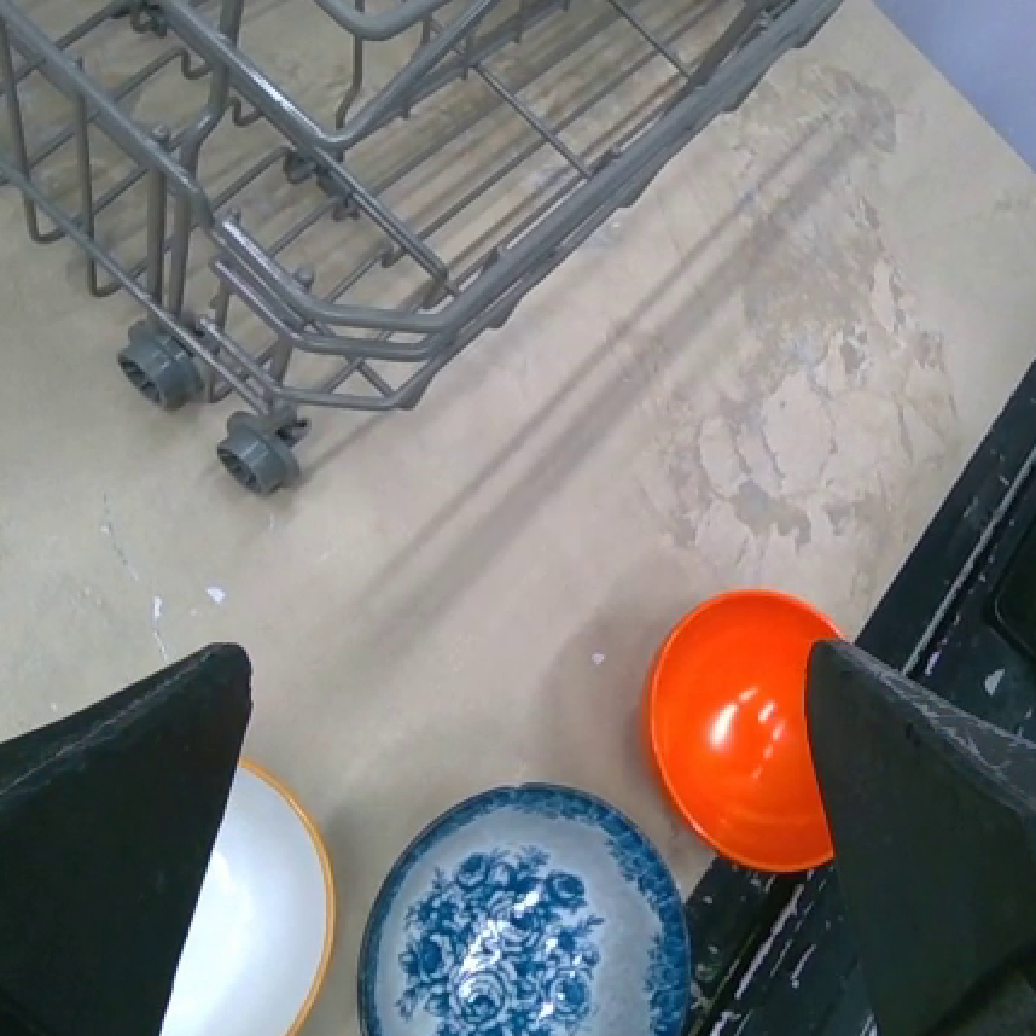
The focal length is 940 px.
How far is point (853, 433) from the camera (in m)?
0.531
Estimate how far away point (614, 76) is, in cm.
54.8
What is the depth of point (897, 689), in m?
0.116
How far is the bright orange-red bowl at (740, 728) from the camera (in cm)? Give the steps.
Physical span ~ 11.0 cm
Opposite edges: (736, 862), (745, 589)
Span in the image = sqrt((745 - 736)**2 + (862 - 589)**2) = 273 px
Depth = focal length * physical span / span in the image = 940 * 11.0 / 273 = 37.9 cm
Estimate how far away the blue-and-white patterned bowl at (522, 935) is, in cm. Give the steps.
Physical span ~ 11.4 cm
Opposite edges: (368, 929), (684, 929)
Span in the image = 684 - 368 = 316 px
Depth = focal length * physical span / span in the image = 940 * 11.4 / 316 = 33.9 cm
